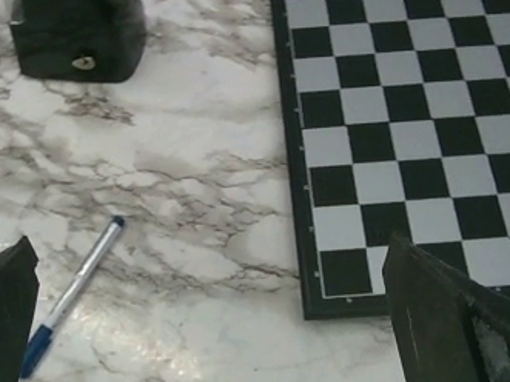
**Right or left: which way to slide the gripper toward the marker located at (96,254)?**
Left

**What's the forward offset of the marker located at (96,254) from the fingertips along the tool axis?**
18.1 cm

